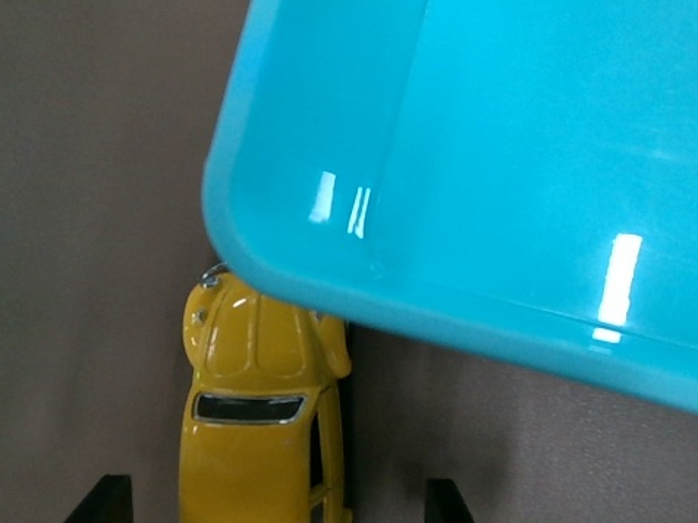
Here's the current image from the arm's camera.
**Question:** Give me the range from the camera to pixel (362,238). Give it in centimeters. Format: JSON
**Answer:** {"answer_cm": 17.0}

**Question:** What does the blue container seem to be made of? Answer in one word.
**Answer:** Plastic

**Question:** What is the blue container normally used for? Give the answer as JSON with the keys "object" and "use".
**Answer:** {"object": "blue container", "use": "holding or storing things"}

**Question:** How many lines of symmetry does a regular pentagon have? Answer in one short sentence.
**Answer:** A regular pentagon has five lines of symmetry.

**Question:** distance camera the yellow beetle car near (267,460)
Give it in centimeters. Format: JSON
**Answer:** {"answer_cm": 14.2}

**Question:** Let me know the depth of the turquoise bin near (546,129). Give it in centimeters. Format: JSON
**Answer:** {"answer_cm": 16.8}

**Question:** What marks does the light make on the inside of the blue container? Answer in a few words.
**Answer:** Bright white streaks

